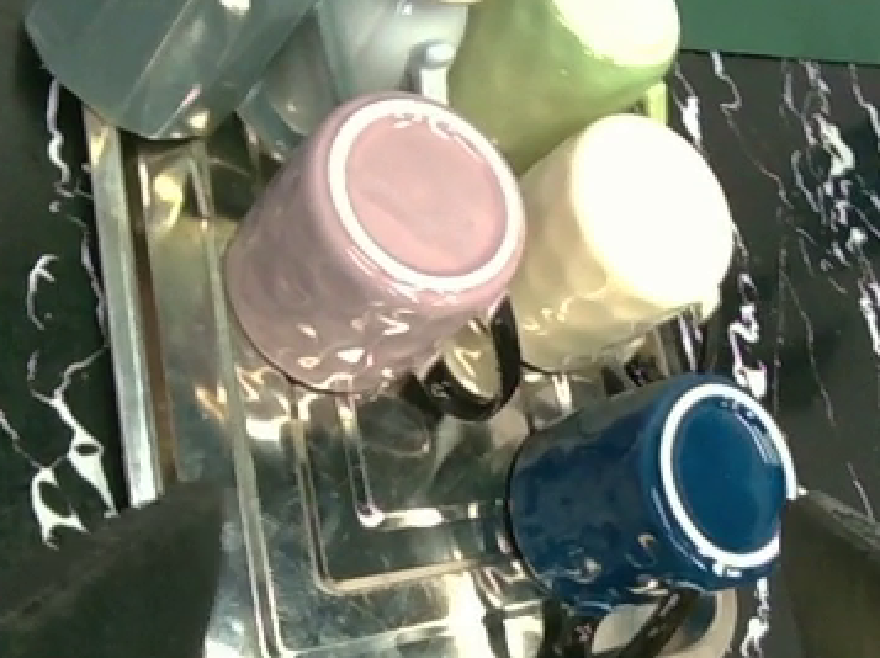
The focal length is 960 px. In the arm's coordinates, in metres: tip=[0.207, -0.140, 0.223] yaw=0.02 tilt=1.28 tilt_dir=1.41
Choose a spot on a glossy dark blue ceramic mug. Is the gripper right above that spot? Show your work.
Glossy dark blue ceramic mug: at (649, 501)
Going straight down, the gripper lands at: (178, 639)
Error right in the image ≈ 0.138 m
Error up in the image ≈ 0.049 m
Image right, in the arm's axes = (cos(yaw), sin(yaw)) = (cos(0.02), sin(0.02)) = (1.000, 0.020)
Image up, in the arm's axes = (-sin(yaw), cos(yaw)) = (-0.020, 1.000)
Move = error right × image right + error up × image up = 0.138 × (1.000, 0.020) + 0.049 × (-0.020, 1.000) = (0.137, 0.052) m
Target = tip + move = (0.207, -0.140) + (0.137, 0.052) = (0.344, -0.088) m
Distance to move = √(0.137² + 0.052²) = 0.147 m
Lined up (within 0.02 m)? 0.147 ≥ 0.02, so no
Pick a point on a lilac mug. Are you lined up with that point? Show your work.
Lilac mug: at (380, 245)
Going straight down, the gripper lands at: (178, 639)
Error right in the image ≈ 0.027 m
Error up in the image ≈ 0.116 m
Image right, in the arm's axes = (cos(yaw), sin(yaw)) = (cos(0.02), sin(0.02)) = (1.000, 0.020)
Image up, in the arm's axes = (-sin(yaw), cos(yaw)) = (-0.020, 1.000)
Move = error right × image right + error up × image up = 0.027 × (1.000, 0.020) + 0.116 × (-0.020, 1.000) = (0.025, 0.117) m
Target = tip + move = (0.207, -0.140) + (0.025, 0.117) = (0.232, -0.023) m
Distance to move = √(0.025² + 0.117²) = 0.120 m
Lined up (within 0.02 m)? 0.120 ≥ 0.02, so no
